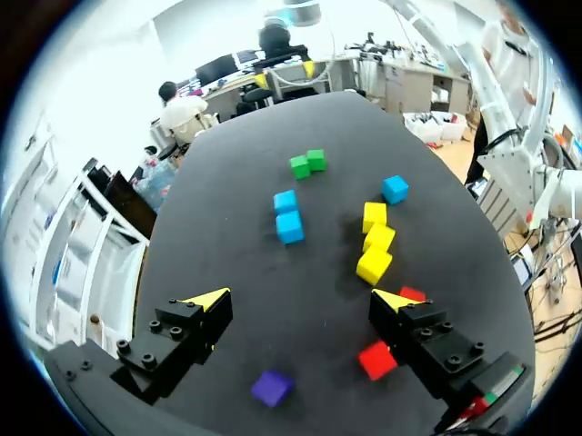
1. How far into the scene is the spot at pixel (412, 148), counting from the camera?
35.8 centimetres.
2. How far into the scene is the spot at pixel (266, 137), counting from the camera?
49.1 centimetres.
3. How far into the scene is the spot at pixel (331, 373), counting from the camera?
16.2 centimetres.
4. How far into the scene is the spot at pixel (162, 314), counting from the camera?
6.0 centimetres.
